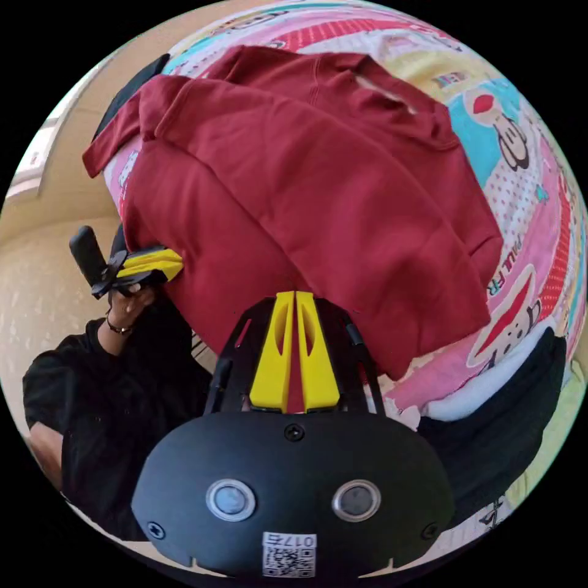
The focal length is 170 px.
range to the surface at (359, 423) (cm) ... 5
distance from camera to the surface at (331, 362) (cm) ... 7
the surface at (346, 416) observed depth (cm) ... 5
